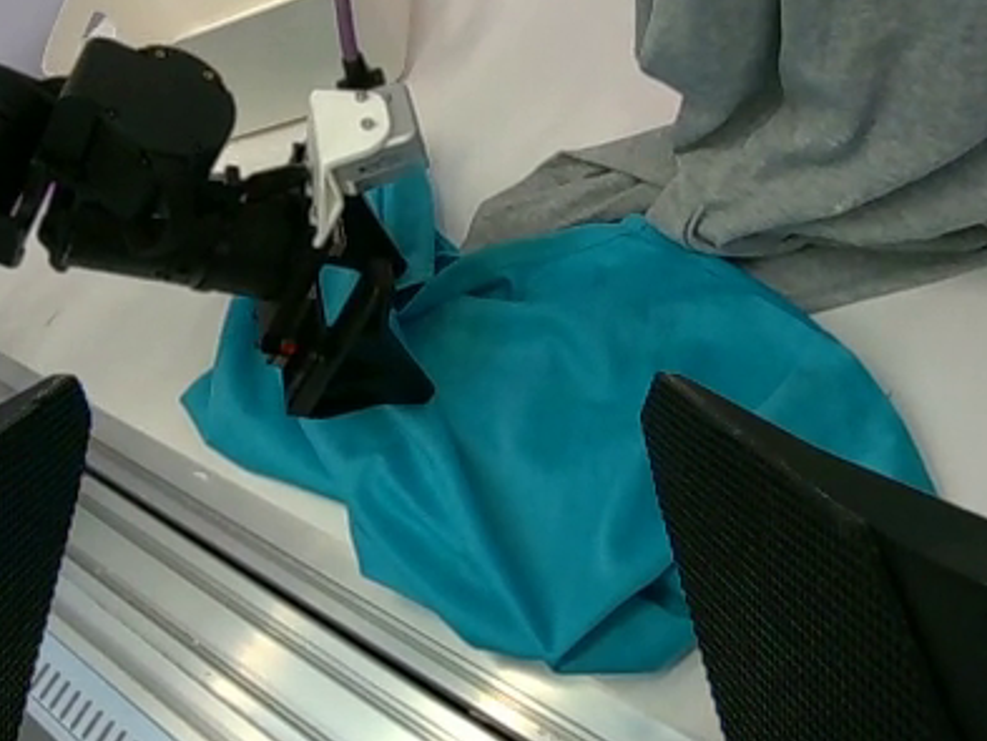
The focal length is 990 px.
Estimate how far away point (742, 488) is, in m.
0.112
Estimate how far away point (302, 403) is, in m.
0.489
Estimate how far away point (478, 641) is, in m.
0.473
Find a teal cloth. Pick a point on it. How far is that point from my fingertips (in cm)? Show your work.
Where the fingertips would meet: at (357, 398), depth: about 14.9 cm
Teal cloth: at (501, 498), depth: about 48.1 cm
Ahead = object depth - fingertip depth = 48.1 - 14.9 = 33.2 cm
Right of the fingertips: about 6.6 cm
Down from the fingertips: about 9.2 cm
Total distance = sqrt(ahead^2 + right^2 + down^2) = sqrt(33.2^2 + 6.6^2 + 9.2^2) = 35.1 cm
